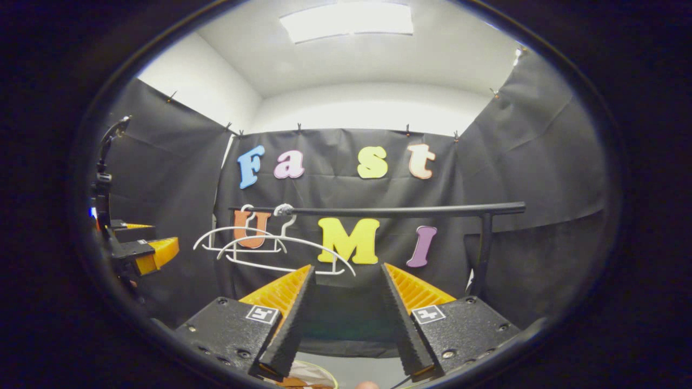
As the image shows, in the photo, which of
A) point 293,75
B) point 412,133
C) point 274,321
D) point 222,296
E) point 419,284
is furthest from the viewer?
point 293,75

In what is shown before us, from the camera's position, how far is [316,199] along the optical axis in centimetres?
101.2

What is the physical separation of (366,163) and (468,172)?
2.465 ft

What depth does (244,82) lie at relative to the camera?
1.39 meters

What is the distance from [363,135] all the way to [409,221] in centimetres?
73.3

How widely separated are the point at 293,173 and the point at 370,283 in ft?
2.92

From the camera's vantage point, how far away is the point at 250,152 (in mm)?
1049

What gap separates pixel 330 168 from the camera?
107.9 centimetres

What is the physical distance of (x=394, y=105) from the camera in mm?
1512

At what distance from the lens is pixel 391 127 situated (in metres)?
1.31

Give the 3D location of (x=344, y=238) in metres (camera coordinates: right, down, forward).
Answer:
(-0.020, 0.252, 0.955)

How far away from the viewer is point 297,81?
157.7 cm

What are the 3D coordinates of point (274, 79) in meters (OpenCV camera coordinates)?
(-0.895, -1.649, 1.482)

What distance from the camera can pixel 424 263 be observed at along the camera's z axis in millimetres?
931

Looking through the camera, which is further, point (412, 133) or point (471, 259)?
point (412, 133)

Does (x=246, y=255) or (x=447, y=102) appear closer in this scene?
(x=246, y=255)

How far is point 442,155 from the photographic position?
115.7 cm

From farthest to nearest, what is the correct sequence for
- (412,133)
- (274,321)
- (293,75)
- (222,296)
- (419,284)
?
(293,75) → (412,133) → (222,296) → (419,284) → (274,321)

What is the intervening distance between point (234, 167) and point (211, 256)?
2.310 feet

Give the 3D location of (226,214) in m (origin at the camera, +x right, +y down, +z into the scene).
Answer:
(-0.804, 0.115, 0.948)

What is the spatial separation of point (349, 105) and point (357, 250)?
1.51 meters

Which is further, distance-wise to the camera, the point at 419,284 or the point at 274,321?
the point at 419,284

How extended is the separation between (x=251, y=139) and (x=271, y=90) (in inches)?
48.71
